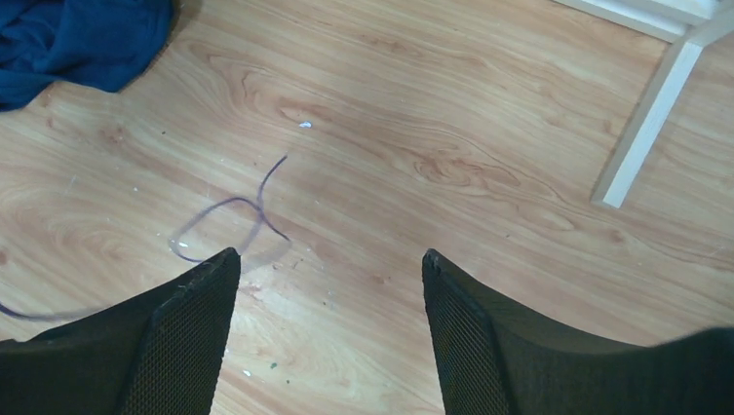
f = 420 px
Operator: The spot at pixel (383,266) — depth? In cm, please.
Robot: 34.5cm
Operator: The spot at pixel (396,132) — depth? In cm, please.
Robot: 34.6cm
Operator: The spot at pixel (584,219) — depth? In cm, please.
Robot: 32.6cm
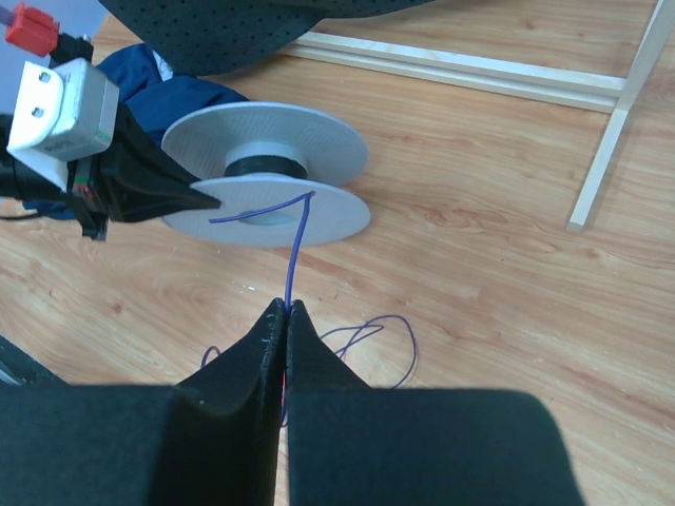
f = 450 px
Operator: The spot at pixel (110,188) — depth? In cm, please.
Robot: 28.5cm
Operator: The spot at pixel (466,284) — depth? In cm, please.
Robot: 46.6cm
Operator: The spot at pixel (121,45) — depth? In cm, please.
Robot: 74.4cm
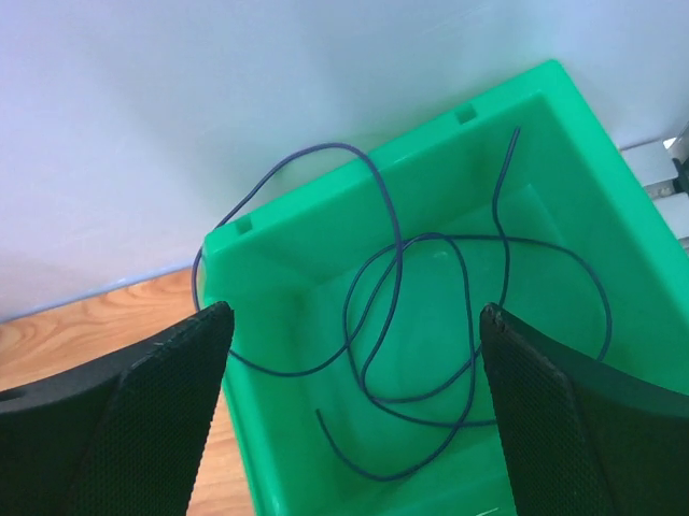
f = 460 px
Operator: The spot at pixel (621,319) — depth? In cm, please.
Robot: 17.6cm
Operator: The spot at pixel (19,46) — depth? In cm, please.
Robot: 11.9cm
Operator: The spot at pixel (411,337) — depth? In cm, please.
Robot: 22.0cm
